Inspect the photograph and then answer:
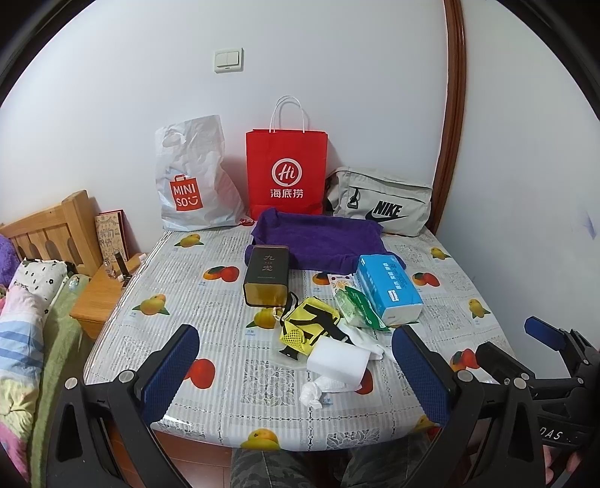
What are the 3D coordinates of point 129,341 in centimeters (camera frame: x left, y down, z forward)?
(30.8, 14.9, 32.4)

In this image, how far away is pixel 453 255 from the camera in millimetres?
750

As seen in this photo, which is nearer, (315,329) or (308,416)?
(308,416)

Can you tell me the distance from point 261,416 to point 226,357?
114 mm

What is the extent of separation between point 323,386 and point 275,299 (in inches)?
7.27

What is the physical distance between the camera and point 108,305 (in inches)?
22.99

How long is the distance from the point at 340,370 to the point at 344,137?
696 mm

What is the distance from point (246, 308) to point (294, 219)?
0.34 meters

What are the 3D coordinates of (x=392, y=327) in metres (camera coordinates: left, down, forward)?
(-0.185, 0.127, 0.401)

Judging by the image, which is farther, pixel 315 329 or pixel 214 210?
pixel 214 210

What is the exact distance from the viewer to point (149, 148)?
61.9 centimetres

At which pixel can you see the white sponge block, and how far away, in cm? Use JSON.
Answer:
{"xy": [338, 360], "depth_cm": 29.1}

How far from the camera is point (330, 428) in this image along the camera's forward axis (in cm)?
25.4

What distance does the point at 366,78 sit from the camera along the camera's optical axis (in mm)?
555

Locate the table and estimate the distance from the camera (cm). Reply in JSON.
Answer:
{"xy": [450, 263], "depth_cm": 58.7}

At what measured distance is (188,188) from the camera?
0.53 m

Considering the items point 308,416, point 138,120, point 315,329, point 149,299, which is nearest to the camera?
point 308,416

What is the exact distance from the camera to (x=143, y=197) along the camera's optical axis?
719 millimetres

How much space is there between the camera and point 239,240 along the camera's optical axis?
0.61 m
